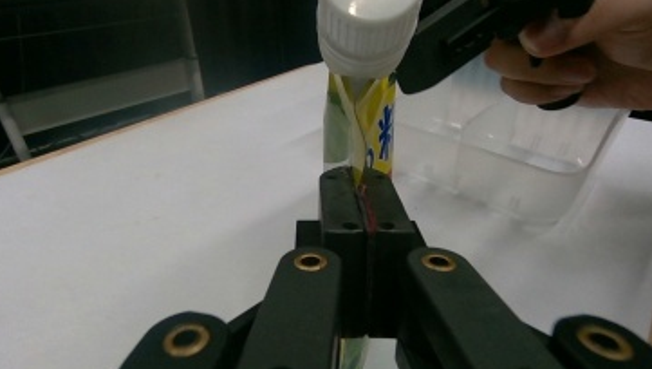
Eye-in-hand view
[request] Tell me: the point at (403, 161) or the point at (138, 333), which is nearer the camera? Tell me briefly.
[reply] It's the point at (138, 333).
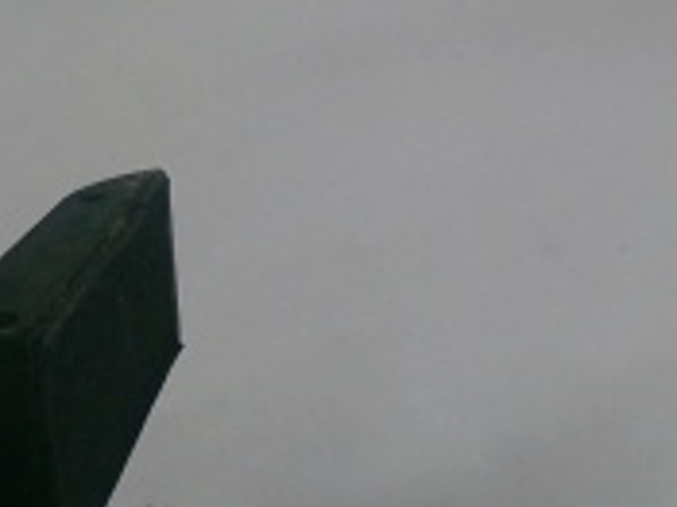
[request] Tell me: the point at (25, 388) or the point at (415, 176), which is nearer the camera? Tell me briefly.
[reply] It's the point at (25, 388).
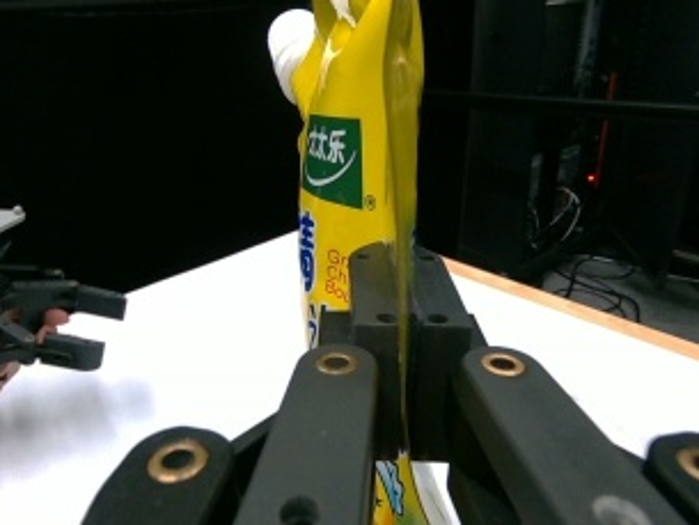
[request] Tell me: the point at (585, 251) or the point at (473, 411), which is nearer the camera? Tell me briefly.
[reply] It's the point at (473, 411).
